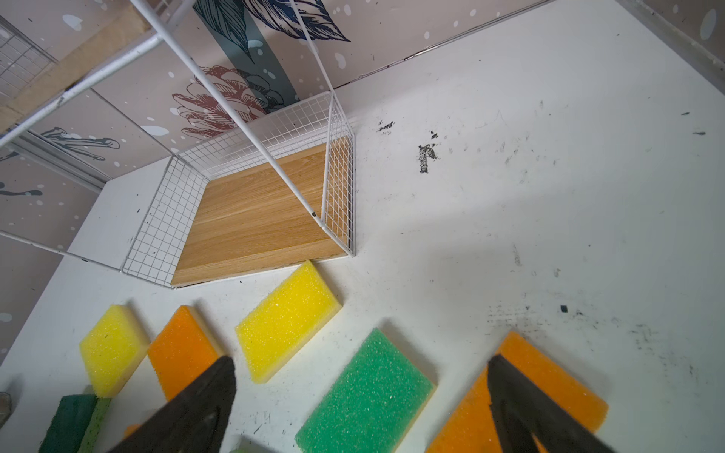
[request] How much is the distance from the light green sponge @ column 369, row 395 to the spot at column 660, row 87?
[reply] around 42.3 cm
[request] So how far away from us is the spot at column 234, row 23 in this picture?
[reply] around 44.7 cm
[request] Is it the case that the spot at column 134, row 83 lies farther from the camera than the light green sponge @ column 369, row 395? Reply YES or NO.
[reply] YES
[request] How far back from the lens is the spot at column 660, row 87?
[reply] around 27.3 cm
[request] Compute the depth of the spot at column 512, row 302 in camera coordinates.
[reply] around 23.3 cm
